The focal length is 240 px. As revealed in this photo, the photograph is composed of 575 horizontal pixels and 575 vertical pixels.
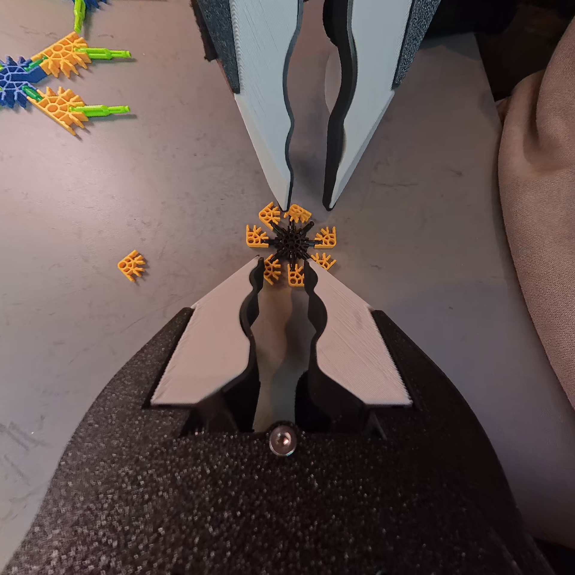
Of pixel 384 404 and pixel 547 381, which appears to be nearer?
pixel 384 404

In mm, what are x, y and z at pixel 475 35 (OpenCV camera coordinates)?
(176, -237, 226)

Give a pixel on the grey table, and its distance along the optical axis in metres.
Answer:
(155, 186), 0.164 metres

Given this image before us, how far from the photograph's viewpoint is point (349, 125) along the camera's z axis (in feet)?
0.391

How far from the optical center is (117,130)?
171mm

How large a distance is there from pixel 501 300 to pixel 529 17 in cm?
30.0

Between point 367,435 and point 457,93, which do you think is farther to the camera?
point 457,93

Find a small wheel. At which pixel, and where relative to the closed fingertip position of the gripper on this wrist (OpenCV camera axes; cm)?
(290, 241), offset (0.2, -1.7, 0.9)

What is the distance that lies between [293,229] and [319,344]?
3.95 inches

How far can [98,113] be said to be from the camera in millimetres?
168

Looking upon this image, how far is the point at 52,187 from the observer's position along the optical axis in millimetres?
158

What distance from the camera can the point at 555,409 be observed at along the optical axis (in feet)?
0.499

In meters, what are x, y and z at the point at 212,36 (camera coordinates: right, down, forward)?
(-0.028, -0.094, 0.090)

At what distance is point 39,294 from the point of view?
0.143 meters

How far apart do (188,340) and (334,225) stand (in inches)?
4.97

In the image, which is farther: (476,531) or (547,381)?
(547,381)

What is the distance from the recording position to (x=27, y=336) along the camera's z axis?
13.7cm

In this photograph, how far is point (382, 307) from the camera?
0.159 meters
